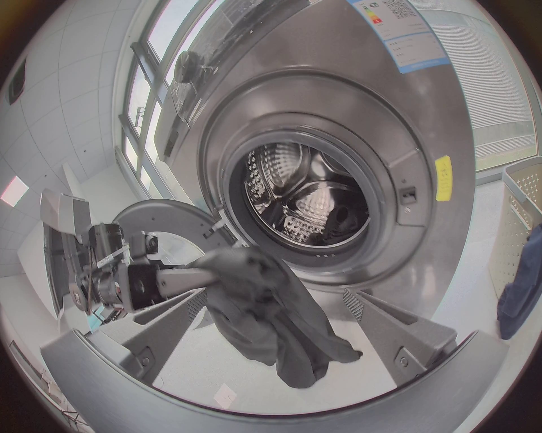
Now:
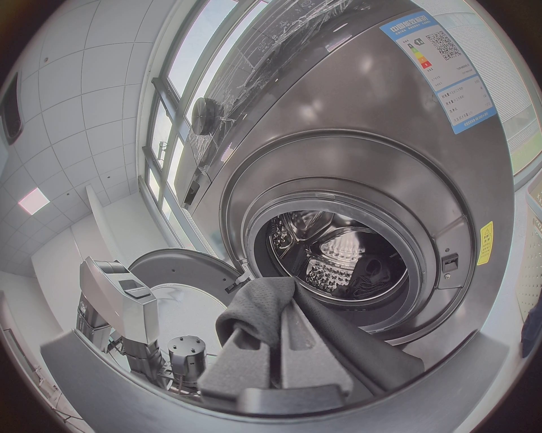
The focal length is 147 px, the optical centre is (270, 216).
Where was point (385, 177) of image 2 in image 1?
[342, 111]
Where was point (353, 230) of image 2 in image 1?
[324, 185]
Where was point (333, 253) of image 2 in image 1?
[307, 209]
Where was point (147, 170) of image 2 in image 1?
[124, 139]
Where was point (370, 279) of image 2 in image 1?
[339, 226]
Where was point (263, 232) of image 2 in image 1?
[238, 177]
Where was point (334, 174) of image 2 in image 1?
[297, 109]
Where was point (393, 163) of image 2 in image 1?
[347, 98]
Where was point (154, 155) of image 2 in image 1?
[131, 123]
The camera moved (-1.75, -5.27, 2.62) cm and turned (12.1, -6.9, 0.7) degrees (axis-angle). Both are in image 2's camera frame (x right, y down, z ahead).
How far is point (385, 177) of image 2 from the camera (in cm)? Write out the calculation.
Same point in image 1: (342, 111)
Lens distortion: too large to triangulate
Estimated depth: about 11.8 cm
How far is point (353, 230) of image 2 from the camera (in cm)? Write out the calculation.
Same point in image 1: (324, 185)
Lens distortion: too large to triangulate
Estimated depth: about 44.5 cm
